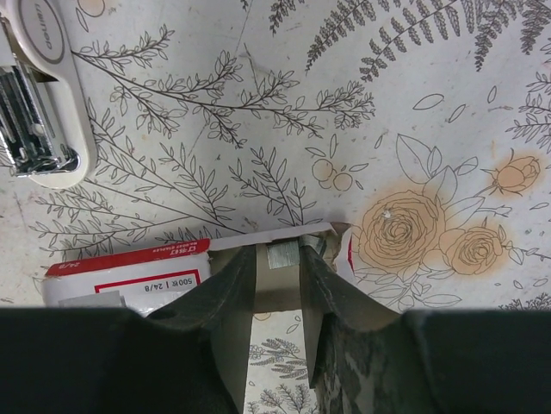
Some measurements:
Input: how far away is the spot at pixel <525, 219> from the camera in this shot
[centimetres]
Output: 15.7 centimetres
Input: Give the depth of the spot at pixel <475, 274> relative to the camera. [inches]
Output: 6.6 inches
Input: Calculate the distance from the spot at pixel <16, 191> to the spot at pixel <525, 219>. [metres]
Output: 0.225 metres
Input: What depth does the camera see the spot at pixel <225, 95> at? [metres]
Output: 0.128 metres
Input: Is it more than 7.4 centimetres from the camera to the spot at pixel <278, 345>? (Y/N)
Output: Y
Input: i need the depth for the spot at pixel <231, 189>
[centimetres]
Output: 14.2 centimetres
